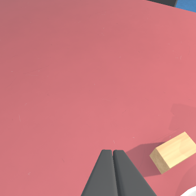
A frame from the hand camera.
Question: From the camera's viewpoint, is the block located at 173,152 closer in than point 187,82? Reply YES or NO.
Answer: YES

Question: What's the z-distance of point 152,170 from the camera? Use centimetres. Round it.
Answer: Approximately 22 cm

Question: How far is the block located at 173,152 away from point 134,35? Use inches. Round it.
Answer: Approximately 11 in

